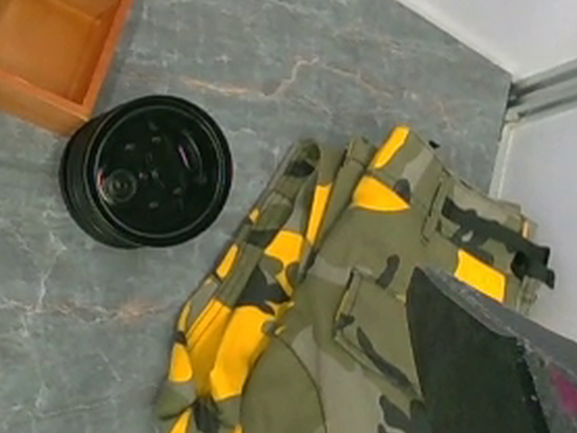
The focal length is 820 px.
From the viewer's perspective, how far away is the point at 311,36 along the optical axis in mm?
648

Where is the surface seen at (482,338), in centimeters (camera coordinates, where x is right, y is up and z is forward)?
(2.6, -1.6, 11.4)

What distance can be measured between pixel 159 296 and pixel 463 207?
0.819ft

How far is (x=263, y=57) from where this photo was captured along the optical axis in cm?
62.1

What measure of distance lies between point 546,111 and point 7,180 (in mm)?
497

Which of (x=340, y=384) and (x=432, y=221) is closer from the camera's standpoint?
(x=340, y=384)

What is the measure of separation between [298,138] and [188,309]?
0.531 feet

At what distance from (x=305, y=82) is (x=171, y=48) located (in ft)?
0.375

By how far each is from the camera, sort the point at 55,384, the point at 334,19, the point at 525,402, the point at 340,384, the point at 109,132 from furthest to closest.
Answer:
the point at 334,19 > the point at 340,384 > the point at 55,384 > the point at 109,132 > the point at 525,402

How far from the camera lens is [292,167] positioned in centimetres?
61.4

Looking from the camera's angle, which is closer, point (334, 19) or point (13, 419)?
point (13, 419)

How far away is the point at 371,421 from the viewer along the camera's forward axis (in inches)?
22.55

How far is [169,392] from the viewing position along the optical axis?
525 millimetres

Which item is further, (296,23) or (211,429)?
(296,23)

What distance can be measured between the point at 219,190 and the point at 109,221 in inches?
2.75

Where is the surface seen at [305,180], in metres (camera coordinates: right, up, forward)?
(0.011, 0.028, 0.613)

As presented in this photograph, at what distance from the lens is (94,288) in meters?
0.522

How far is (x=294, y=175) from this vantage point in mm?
613

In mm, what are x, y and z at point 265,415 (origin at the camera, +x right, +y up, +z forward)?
(-16, -129, 542)

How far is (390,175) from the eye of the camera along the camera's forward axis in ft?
1.981

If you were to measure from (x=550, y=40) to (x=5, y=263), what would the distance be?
492mm

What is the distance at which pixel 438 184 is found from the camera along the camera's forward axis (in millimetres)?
627

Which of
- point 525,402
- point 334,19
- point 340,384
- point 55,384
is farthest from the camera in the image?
point 334,19
